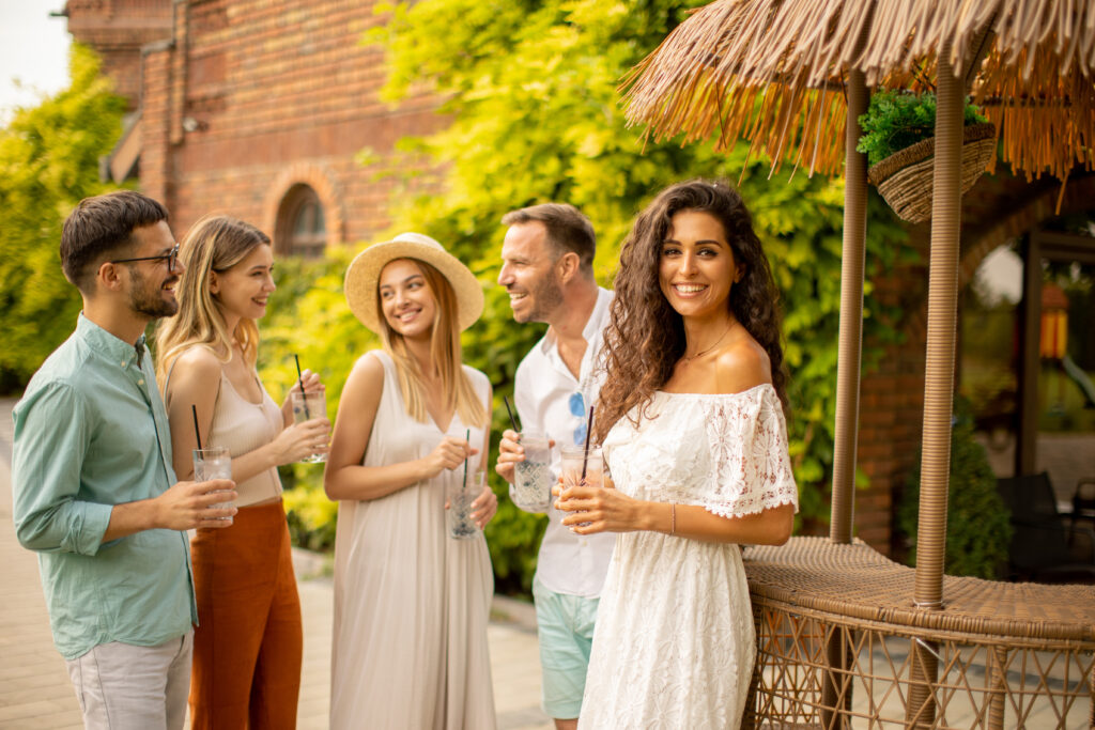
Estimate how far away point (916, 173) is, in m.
2.523
